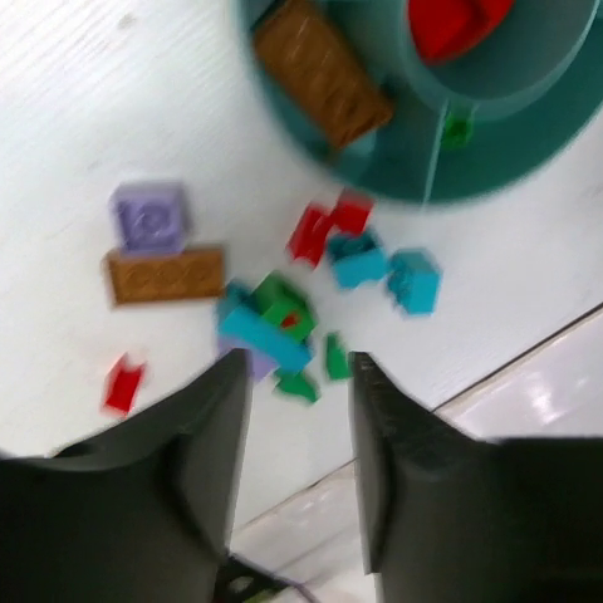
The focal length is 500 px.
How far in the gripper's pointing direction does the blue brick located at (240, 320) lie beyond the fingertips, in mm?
92 mm
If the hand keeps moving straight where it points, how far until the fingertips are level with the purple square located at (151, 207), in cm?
11.6 cm
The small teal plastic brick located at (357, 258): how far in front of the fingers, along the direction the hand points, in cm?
11.6 cm
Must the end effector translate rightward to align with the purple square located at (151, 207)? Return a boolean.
false
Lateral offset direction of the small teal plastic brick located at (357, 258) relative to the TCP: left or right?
right
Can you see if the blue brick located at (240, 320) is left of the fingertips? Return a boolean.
true
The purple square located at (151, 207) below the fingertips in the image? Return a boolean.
false
